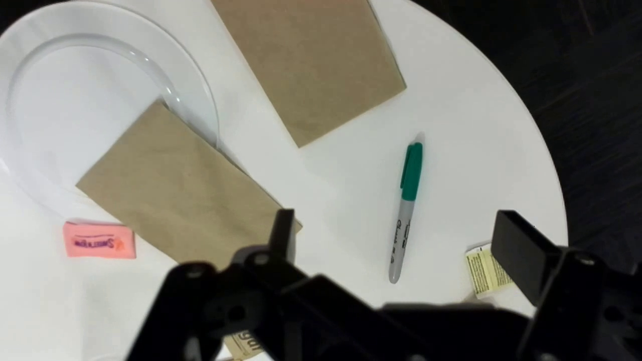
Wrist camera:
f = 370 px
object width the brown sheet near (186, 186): 5 in
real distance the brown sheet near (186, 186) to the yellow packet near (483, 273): 11 in
